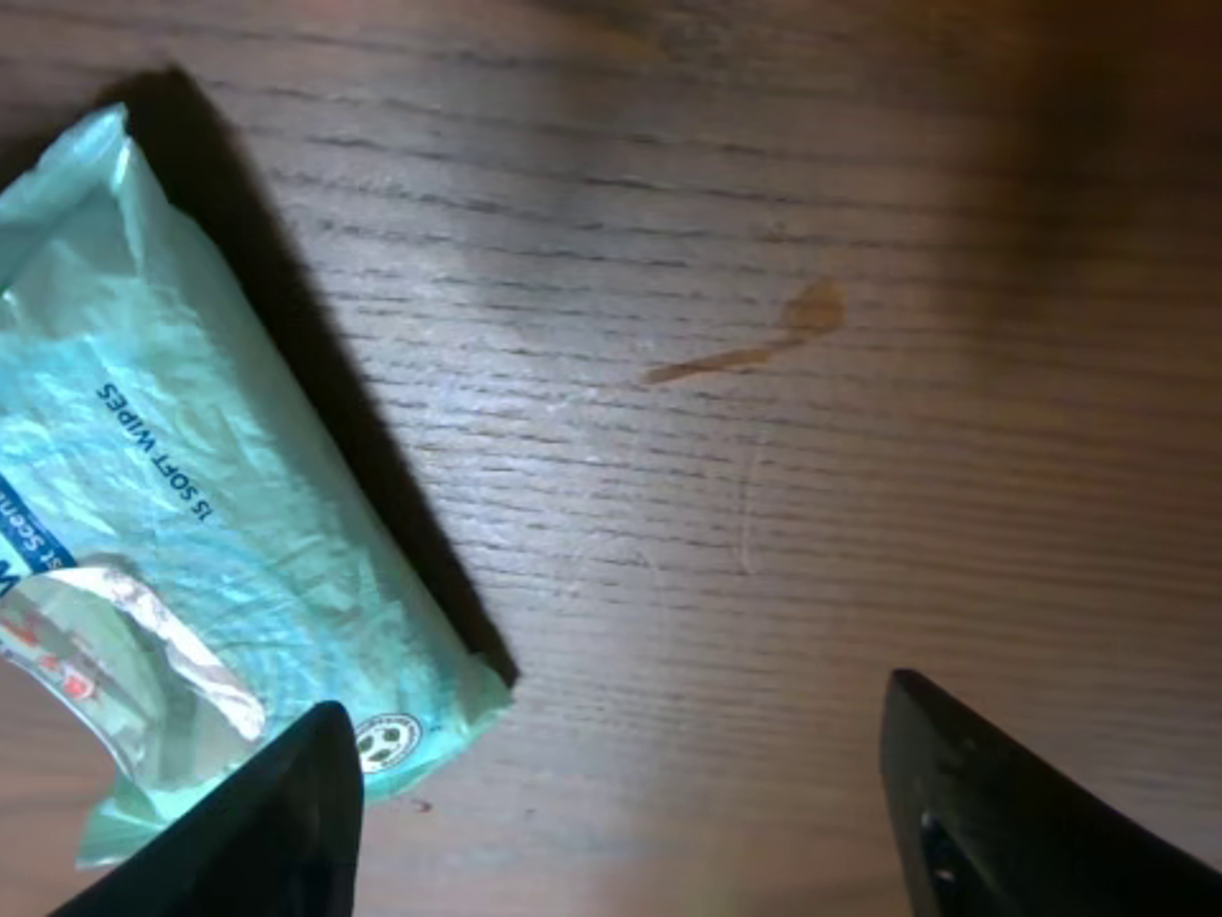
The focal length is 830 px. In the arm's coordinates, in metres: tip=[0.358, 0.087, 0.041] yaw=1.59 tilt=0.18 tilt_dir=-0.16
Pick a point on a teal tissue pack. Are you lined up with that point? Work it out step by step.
Teal tissue pack: at (62, 444)
Spot straight below the gripper: (607, 489)
Offset right in the picture ≈ -0.066 m
Offset up in the picture ≈ 0.026 m
Picture right, in the arm's axes = (cos(yaw), sin(yaw)) = (cos(1.59), sin(1.59)) = (-0.019, 1.000)
Picture up, in the arm's axes = (-sin(yaw), cos(yaw)) = (-1.000, -0.019)
Move = offset right * picture right + offset up * picture up = -0.066 * (-0.019, 1.000) + 0.026 * (-1.000, -0.019) = (-0.025, -0.066) m
Target = tip + move = (0.358, 0.087) + (-0.025, -0.066) = (0.333, 0.021) m
Length of the move = sqrt((-0.025)^2 + (-0.066)^2) = 0.071 m
Lined up (within 0.02 m)? 0.071 >= 0.02, so no
